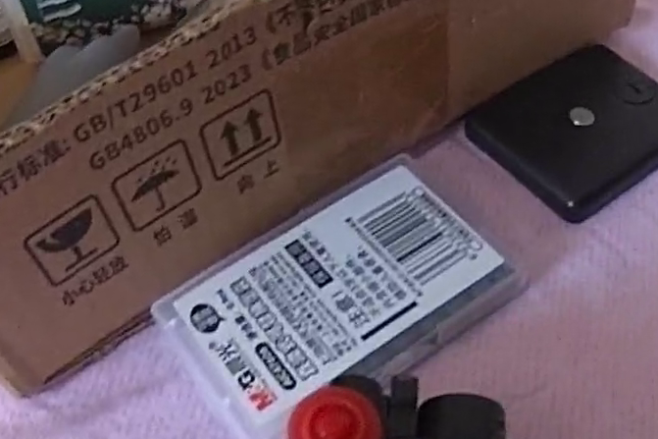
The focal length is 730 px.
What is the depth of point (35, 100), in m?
0.171
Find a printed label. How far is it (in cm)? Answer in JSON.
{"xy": [305, 305], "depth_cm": 18.5}
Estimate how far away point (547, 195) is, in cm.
21.0
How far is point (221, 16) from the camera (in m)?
0.144
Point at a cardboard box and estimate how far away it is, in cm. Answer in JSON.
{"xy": [44, 247], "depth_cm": 15.2}
